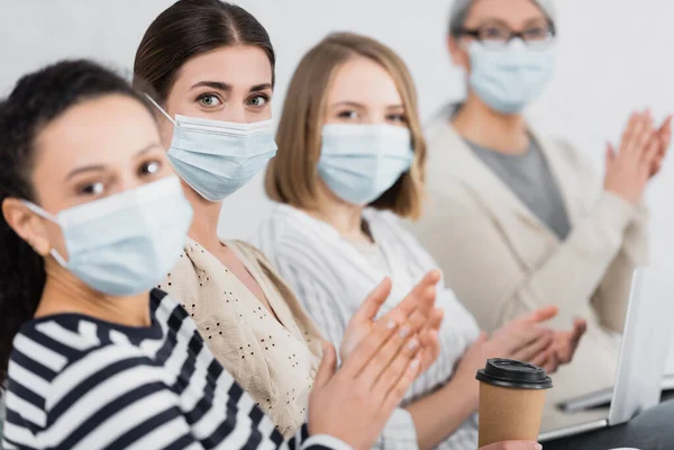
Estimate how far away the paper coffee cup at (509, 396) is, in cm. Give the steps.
Endpoints: (510, 359), (510, 440)
True size ≈ 8.6 cm
Size in the image = 440 - 359 = 81 px
Focal length ≈ 1590 px
Distance from the camera = focal length * true size / size in the image = 1590 * 8.6 / 81 = 168.8 cm
